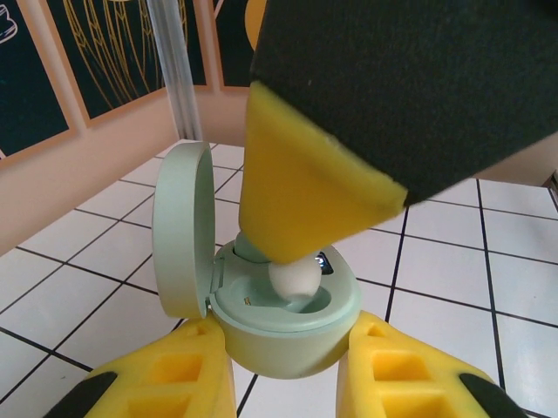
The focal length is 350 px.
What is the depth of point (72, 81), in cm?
53.6
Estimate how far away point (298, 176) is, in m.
0.064
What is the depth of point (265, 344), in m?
0.075
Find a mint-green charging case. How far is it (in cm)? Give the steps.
Pixel: (280, 339)
Opposite edges: (154, 202), (341, 356)
Apparent size = √((341 − 154)² + (356 − 202)²) = 242 px
True size ≈ 5.4 cm
Distance = focal length × true size ÷ apparent size = 350 × 5.4 ÷ 242 = 7.8 cm
